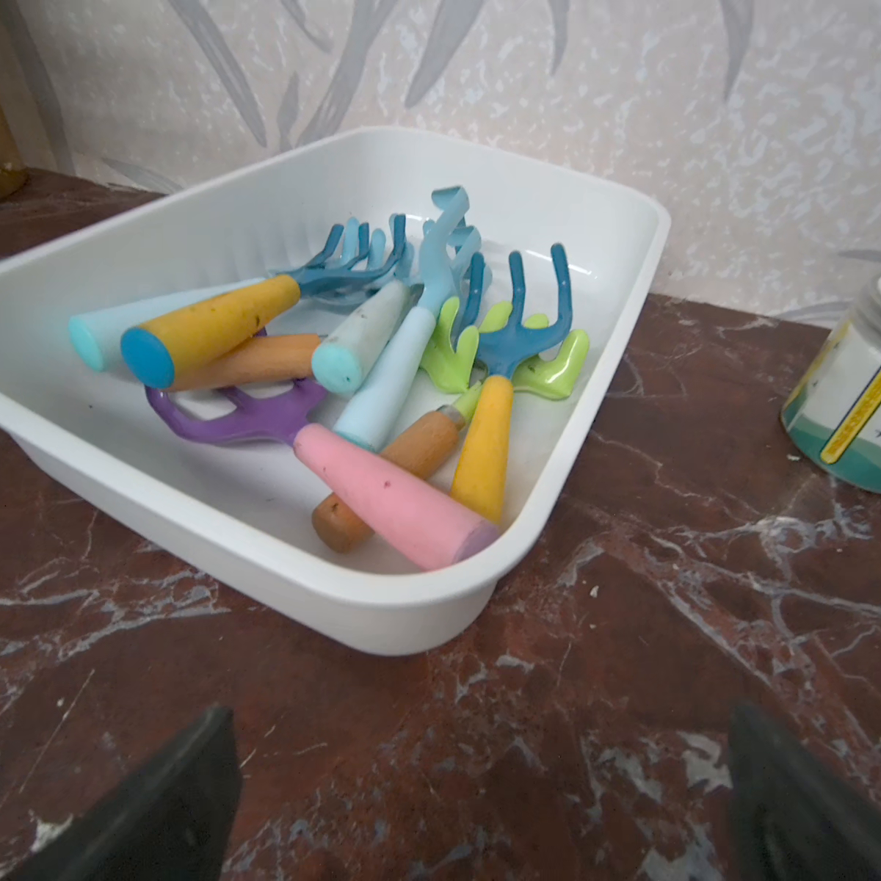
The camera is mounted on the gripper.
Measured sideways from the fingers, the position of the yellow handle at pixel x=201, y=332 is 12.2 cm left.
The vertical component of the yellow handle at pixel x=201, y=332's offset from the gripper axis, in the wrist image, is 3.2 cm up.
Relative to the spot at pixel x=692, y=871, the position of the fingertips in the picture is higher.
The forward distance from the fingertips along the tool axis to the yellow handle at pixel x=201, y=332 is 14.9 cm.
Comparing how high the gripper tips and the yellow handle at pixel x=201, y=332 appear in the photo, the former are lower.
